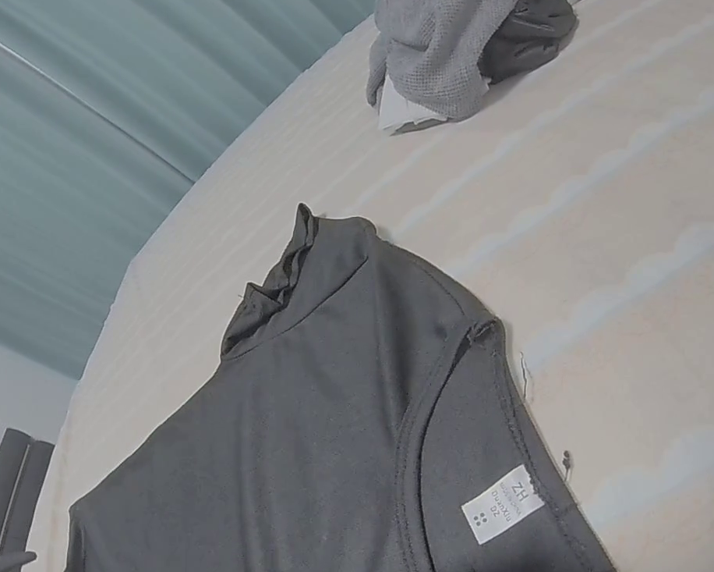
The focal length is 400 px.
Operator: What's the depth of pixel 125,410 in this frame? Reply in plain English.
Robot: Pixel 125,410 lies at roughly 559 mm from the camera.
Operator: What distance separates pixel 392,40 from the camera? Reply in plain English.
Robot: The estimated depth of pixel 392,40 from the camera is 396 mm.
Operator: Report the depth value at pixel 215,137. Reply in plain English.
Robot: The camera sees pixel 215,137 at a depth of 1531 mm.
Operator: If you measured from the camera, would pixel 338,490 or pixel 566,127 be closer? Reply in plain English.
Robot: Comparing how far pixel 338,490 and pixel 566,127 are from the camera, the nearer is pixel 338,490.
